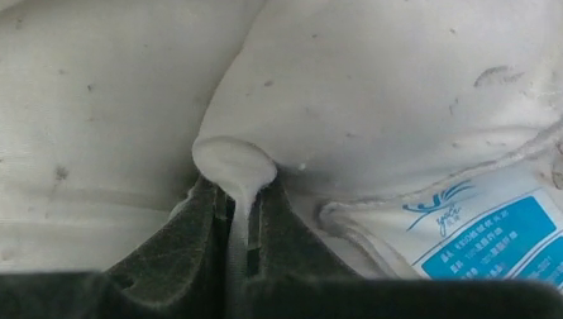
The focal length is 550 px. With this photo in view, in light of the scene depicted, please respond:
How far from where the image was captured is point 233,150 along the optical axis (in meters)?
0.132

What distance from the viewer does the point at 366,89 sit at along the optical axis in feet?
0.457

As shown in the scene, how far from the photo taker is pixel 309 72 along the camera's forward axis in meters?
0.138

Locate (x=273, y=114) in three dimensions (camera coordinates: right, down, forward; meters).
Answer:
(-0.002, -0.011, 0.133)

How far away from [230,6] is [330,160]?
53 millimetres

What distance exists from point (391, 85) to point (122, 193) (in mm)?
77

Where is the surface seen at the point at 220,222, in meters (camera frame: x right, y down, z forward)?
(-0.011, 0.011, 0.103)

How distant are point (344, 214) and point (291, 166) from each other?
0.093 ft

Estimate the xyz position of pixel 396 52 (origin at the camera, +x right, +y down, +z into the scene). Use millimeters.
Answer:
(30, -28, 142)

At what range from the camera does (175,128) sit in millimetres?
152

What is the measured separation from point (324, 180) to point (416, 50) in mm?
42

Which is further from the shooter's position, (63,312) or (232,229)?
(232,229)

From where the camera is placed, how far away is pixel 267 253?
0.284 ft

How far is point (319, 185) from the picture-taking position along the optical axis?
14.4cm

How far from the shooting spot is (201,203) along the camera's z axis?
11.2 centimetres

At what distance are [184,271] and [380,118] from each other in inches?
3.05

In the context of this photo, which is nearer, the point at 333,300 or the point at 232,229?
the point at 333,300

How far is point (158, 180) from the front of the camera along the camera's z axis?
0.499ft

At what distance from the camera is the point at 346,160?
0.141 m

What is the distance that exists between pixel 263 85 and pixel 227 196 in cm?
3.3
